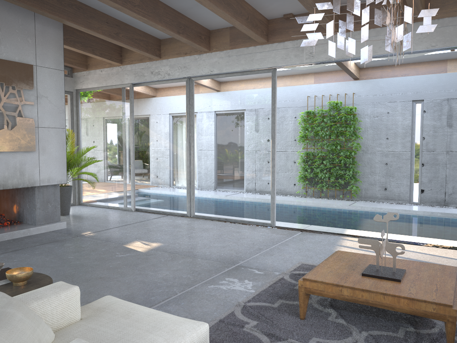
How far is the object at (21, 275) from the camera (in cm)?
279.9
